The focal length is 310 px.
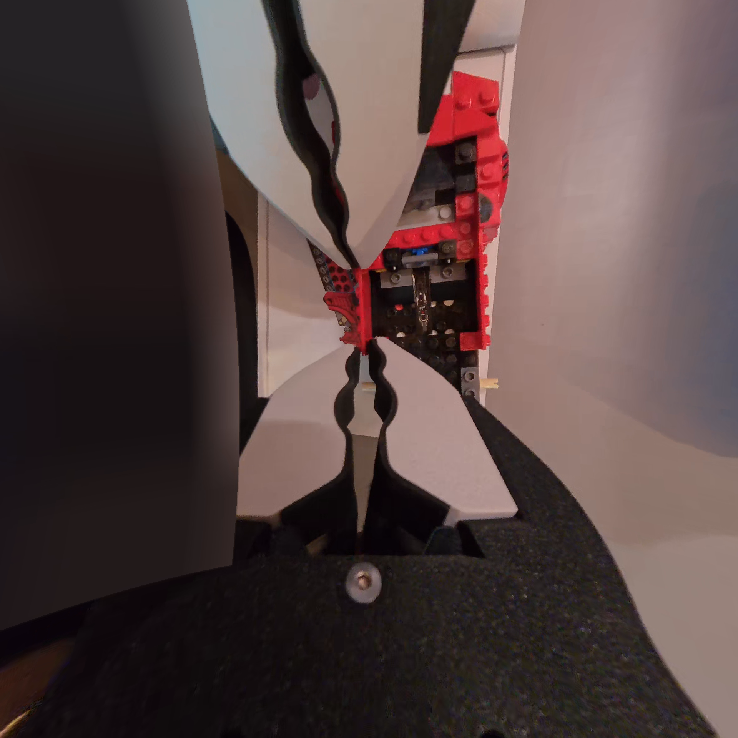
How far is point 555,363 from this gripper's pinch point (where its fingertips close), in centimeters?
9.1

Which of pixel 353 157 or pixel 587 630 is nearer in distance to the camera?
pixel 587 630

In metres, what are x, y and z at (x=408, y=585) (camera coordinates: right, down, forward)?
(0.006, 0.034, 0.049)

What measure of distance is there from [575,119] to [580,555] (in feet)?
0.563

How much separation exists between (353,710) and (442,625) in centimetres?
1.5

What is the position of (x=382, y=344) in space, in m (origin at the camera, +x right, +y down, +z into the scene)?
(0.005, -0.010, 0.121)

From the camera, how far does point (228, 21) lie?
0.069m

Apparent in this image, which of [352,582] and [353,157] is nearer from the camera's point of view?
[352,582]

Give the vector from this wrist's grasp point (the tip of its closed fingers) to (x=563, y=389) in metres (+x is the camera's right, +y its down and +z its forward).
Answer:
(0.094, 0.020, 0.004)

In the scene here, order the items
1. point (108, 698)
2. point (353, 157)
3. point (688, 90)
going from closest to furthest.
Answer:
1. point (108, 698)
2. point (353, 157)
3. point (688, 90)

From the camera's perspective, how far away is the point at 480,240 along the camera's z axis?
12.3cm

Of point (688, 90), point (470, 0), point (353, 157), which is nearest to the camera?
point (470, 0)

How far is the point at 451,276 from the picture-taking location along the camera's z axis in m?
0.143

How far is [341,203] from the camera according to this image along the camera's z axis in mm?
117

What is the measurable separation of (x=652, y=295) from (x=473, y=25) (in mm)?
138

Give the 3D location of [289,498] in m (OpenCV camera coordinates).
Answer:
(-0.017, 0.028, 0.066)

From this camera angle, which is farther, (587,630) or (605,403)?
(605,403)

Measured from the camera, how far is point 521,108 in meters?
0.140

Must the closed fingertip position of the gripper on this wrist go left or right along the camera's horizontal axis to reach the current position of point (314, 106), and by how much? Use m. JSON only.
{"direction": "left", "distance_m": 0.026}

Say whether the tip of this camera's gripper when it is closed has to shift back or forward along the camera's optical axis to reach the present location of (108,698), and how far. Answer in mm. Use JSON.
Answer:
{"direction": "back", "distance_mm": 105}

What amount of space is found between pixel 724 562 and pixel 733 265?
0.428 ft

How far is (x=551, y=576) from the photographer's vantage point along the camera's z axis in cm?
5.4

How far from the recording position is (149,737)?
3.6 cm

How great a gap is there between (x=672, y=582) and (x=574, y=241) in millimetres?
165

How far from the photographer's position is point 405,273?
14.8 centimetres

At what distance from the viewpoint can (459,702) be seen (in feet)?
0.126

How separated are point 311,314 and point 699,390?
0.604 ft
